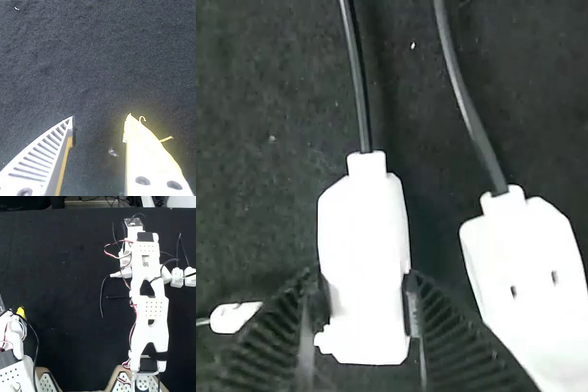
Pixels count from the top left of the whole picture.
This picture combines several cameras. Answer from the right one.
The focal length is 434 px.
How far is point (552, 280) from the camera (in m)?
0.12
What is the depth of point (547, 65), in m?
0.12
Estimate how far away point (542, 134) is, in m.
0.12
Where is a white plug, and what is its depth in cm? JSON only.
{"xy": [364, 221], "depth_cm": 11.6}
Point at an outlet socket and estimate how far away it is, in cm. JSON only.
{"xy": [533, 278], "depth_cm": 11.6}
